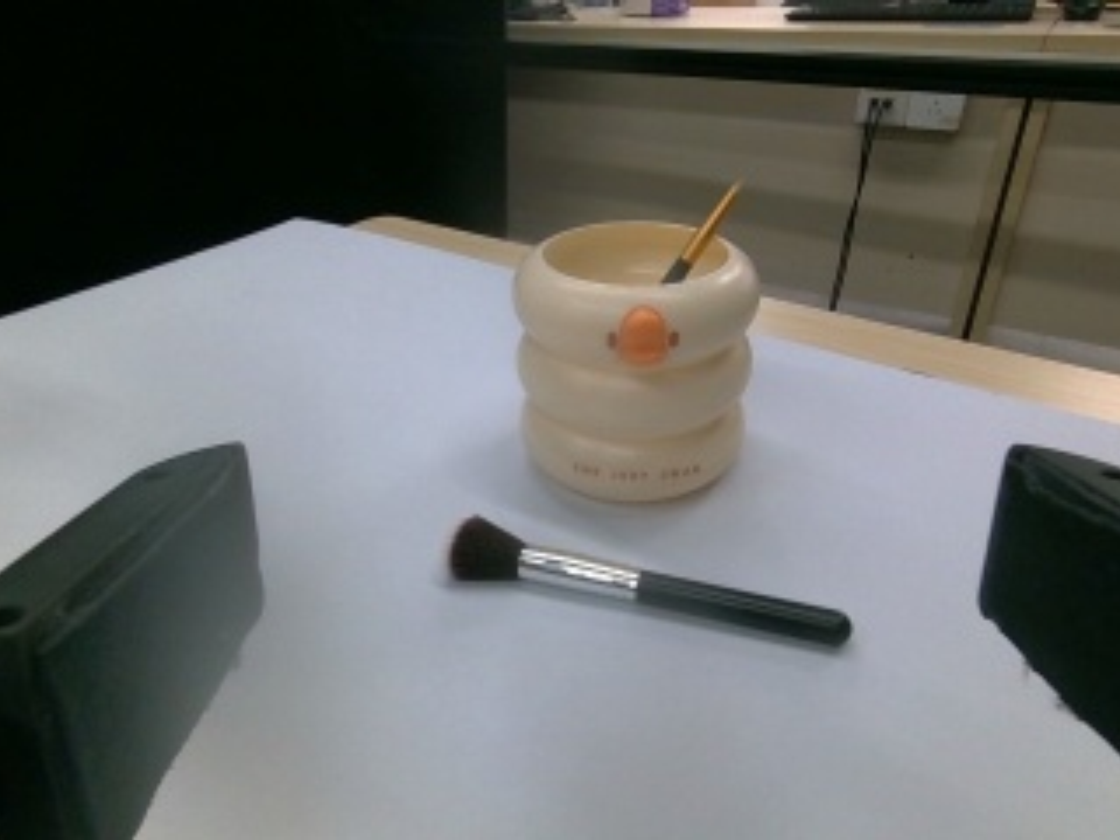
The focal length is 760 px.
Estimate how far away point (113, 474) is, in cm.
36.6
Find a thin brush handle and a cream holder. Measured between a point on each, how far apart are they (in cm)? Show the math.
Thin brush handle: pixel (782, 617), depth ≈ 26.3 cm
Cream holder: pixel (631, 355), depth ≈ 28.2 cm
Offset across the image ≈ 10.5 cm
Depth offset = 28.2 - 26.3 = 1.9 cm
Distance = sqrt(offset across the image^2 + depth offset^2) = sqrt(10.5^2 + 1.9^2) = 10.7 cm
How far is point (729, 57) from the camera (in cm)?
110.4
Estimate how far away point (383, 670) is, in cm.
26.0
